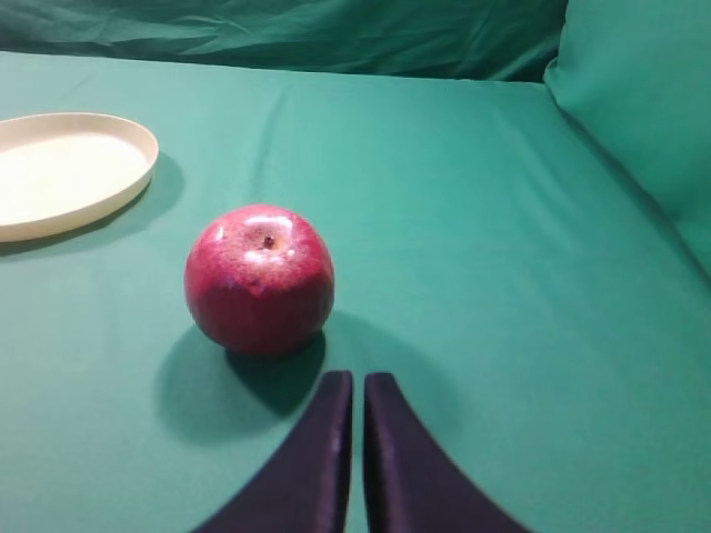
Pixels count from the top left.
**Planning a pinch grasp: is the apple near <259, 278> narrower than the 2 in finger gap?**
No

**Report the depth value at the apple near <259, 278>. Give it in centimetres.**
Approx. 26.4 cm

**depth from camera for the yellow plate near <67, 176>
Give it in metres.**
Approx. 0.451 m

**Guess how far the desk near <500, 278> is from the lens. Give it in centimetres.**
Approx. 37.3 cm

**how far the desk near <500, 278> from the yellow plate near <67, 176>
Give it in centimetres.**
Approx. 35.2 cm

